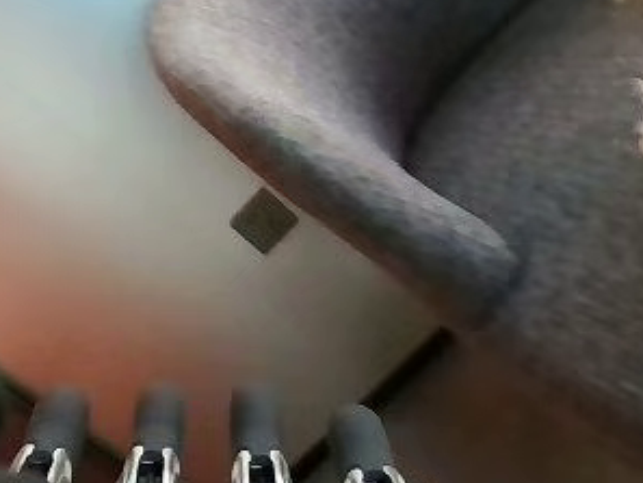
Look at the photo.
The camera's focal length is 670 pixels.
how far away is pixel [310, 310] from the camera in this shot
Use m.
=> The range from the camera to pixel [310, 310] is 1.149 m.
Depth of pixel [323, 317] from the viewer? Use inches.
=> Pixel [323, 317] has a depth from the camera of 45.7 in.
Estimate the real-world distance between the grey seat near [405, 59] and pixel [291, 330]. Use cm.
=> The grey seat near [405, 59] and pixel [291, 330] sit about 46.7 cm from each other.
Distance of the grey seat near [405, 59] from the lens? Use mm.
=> The estimated depth of the grey seat near [405, 59] from the camera is 938 mm.
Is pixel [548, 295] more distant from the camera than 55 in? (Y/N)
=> N.
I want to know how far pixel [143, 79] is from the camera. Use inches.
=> Seen from the camera, pixel [143, 79] lies at a depth of 38.3 in.
